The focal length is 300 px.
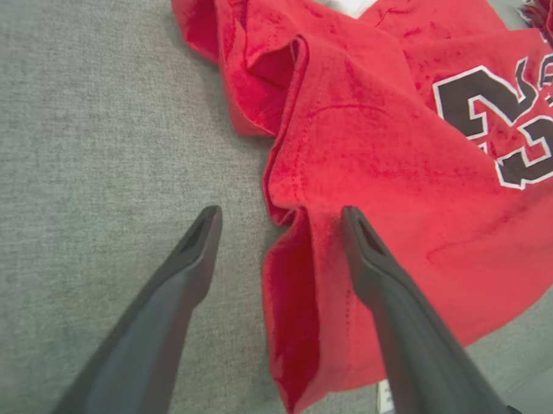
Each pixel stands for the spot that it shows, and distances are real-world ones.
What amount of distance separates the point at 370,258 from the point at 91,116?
0.366 feet

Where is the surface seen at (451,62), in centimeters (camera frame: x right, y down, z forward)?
(10.1, -8.3, 16.6)

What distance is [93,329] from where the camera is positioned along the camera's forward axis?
0.316 feet

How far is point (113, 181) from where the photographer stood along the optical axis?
10.8 centimetres

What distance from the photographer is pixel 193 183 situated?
11.9 cm

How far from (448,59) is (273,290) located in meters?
0.162

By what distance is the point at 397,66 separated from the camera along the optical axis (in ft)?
0.507

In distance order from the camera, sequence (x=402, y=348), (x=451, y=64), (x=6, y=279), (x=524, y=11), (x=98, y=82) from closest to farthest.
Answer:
1. (x=402, y=348)
2. (x=6, y=279)
3. (x=98, y=82)
4. (x=451, y=64)
5. (x=524, y=11)

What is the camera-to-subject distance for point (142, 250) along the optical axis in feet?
0.350

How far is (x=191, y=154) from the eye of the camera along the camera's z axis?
12.2cm

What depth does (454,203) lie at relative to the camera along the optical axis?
16.1 cm

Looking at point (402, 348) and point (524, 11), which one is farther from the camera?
point (524, 11)

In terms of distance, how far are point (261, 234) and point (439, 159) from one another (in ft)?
0.331

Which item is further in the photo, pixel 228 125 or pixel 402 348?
pixel 228 125

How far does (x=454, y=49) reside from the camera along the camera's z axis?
165 millimetres

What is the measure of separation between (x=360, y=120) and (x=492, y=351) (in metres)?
0.160

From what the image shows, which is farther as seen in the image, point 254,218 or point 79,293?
point 254,218

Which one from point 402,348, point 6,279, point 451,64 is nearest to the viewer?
point 402,348

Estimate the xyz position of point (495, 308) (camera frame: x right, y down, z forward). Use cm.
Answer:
(11.2, 5.2, 15.0)

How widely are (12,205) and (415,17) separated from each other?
0.716ft

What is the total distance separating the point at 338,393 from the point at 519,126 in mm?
194

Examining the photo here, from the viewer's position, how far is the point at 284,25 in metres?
0.141

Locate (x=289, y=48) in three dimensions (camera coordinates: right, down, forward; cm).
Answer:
(0.6, -6.8, 12.5)
